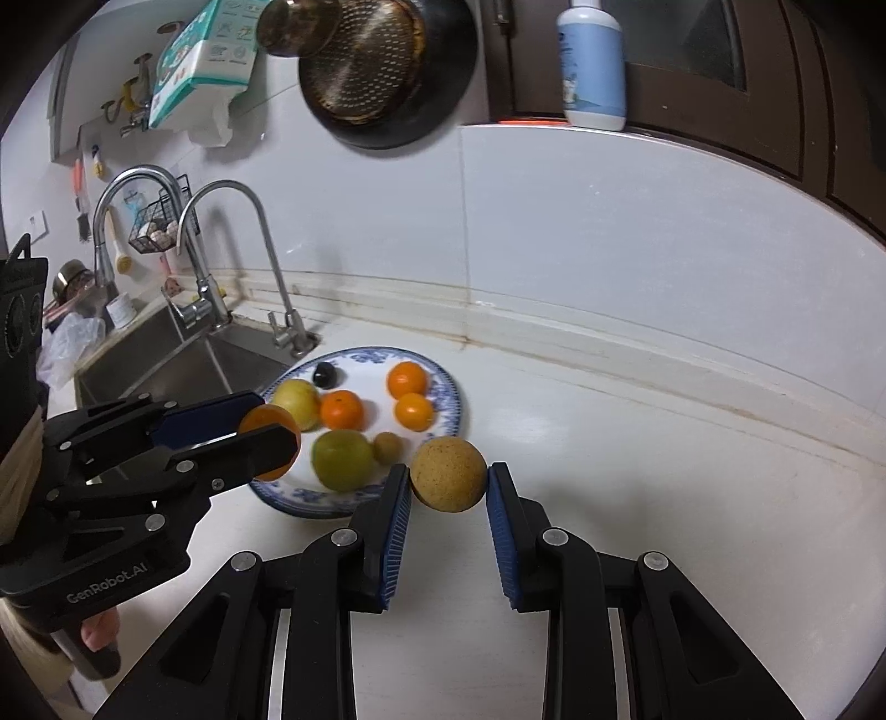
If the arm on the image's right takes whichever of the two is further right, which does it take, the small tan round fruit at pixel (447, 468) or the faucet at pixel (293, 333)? the small tan round fruit
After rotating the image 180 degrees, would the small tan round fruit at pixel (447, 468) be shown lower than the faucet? no
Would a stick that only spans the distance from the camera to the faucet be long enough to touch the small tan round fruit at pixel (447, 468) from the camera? yes
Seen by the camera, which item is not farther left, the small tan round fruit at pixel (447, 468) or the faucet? the small tan round fruit
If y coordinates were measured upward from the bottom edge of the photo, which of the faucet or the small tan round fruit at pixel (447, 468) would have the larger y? the faucet
